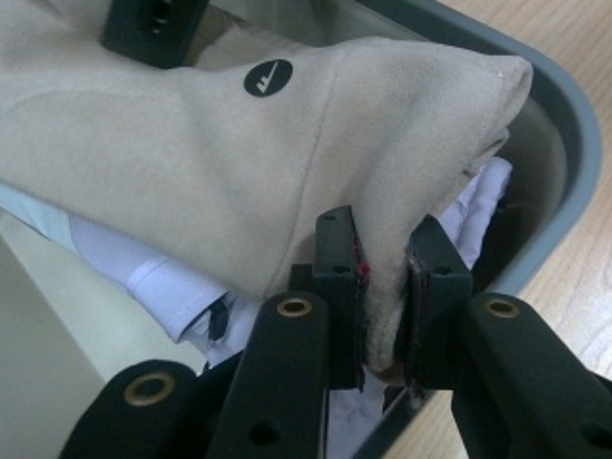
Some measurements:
Along the viewing direction, how far away is the spot at (27, 54)?
About 0.118m.

Give the depth of the grey bin at (561, 123) relative to the camera.
About 0.107m.

distance from camera to the white cloth at (148, 274)?
About 0.115m.

From the white cloth at (148, 274), how far is the grey bin at (561, 123)?
About 0.119m.

Work out how far the spot at (255, 272) is from the camera's viewpoint.
About 0.099m.

Need depth of the beige glove at (245, 163) from the camera.
About 0.097m.

